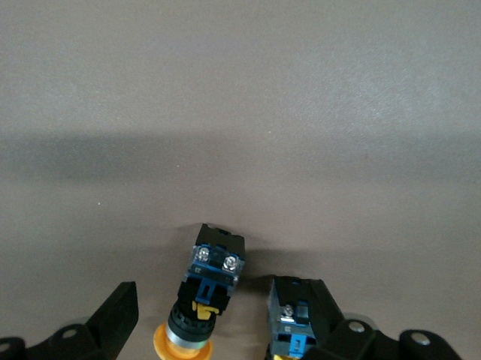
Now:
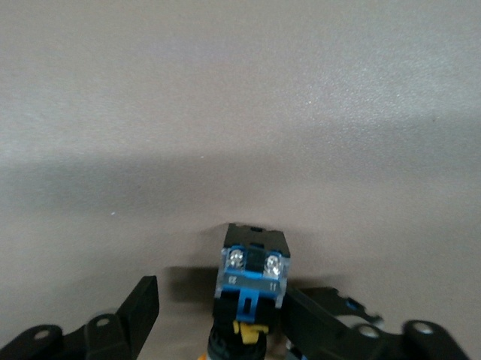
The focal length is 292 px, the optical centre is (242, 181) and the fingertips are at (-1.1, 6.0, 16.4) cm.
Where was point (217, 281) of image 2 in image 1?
[185, 268]
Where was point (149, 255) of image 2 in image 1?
[130, 239]
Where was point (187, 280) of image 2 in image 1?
[161, 263]
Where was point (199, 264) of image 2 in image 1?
[174, 251]
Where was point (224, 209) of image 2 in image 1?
[201, 209]
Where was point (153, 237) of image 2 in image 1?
[137, 226]
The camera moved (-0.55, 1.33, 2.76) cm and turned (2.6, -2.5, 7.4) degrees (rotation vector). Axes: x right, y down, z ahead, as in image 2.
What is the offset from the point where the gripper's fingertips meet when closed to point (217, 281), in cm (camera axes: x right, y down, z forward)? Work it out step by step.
Match in image 1: (185, 268)
Lens distortion: small
Without the rotation = (185, 268) rotated by (-2.6, 2.5, -7.4) degrees = (210, 288)
Shift in x = 210 − 217 = -7 px, too small to triangulate
Estimated depth ≈ 12.1 cm
Right of the camera = (x − centre x) × depth ÷ focal length = (217 − 242) × 12.1 ÷ 292 = -1.0 cm
Down from the camera = (y − centre y) × depth ÷ focal length = (281 − 181) × 12.1 ÷ 292 = 4.1 cm
Offset = (right, down, depth) − fingertips = (-1.0, 4.1, 12.1) − (-1.1, 6.0, 16.4) = (0.1, -1.9, -4.3) cm
Is that point where the fingertips would close? no
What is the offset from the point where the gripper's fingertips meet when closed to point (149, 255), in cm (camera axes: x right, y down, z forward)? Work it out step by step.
Match in image 1: (130, 239)
Lens distortion: small
Without the rotation = (130, 239) rotated by (-2.6, 2.5, -7.4) degrees = (152, 265)
Shift in y = 265 − 255 = 10 px
Pixels from centre = 265 − 181 = 84 px
Depth = (focal length × move down − pixels from centre × move ahead) ÷ shift = (292 × 1.33 − 84 × 2.76) ÷ 10 = (388.36 − 231.84) ÷ 10 = 156.52 ÷ 10 = 15.7 cm
Right of the camera = (x − centre x) × depth ÷ focal length = (149 − 242) × 15.7 ÷ 292 = -5.0 cm
Down from the camera = (y − centre y) × depth ÷ focal length = (255 − 181) × 15.7 ÷ 292 = 4.0 cm
Offset = (right, down, depth) − fingertips = (-5.0, 4.0, 15.7) − (-1.1, 6.0, 16.4) = (-3.9, -2.0, -0.7) cm
Is that point where the fingertips would close? no
